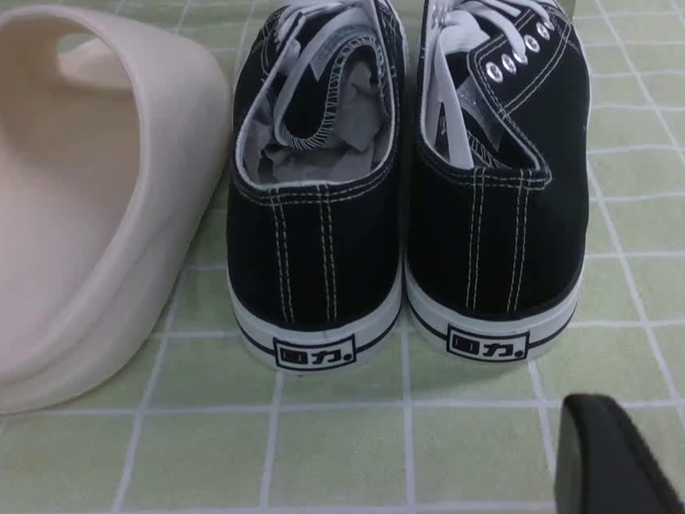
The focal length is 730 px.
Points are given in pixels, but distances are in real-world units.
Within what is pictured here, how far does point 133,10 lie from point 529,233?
40.6 cm

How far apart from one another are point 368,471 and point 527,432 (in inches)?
2.33

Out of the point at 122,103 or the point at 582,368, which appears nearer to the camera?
the point at 582,368

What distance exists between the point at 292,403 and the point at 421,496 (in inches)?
2.42

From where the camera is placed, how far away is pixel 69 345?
0.270 metres

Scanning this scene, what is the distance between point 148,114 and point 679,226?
0.245 meters

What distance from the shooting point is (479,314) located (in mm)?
264

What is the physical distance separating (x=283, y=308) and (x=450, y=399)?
0.072m

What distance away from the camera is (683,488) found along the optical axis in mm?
240

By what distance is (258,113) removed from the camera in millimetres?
268

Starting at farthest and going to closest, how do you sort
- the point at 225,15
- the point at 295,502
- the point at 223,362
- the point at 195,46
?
the point at 225,15
the point at 195,46
the point at 223,362
the point at 295,502

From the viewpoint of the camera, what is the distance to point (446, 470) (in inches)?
9.91

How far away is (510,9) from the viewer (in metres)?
0.260

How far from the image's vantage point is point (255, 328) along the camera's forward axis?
0.277 m

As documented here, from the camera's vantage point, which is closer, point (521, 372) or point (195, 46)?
point (521, 372)

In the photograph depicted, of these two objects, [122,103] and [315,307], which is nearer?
[315,307]

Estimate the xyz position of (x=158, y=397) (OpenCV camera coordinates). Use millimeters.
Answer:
(-71, 54, 284)

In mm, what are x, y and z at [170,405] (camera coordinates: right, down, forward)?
(-65, 57, 281)

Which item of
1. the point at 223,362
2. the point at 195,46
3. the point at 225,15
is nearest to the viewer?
the point at 223,362

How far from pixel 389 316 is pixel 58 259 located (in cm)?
14.4

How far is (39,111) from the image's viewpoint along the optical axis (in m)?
0.396

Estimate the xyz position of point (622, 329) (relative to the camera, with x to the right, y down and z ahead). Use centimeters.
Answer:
(11.4, 2.9, 29.3)

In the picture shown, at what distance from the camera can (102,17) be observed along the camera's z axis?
0.342 metres
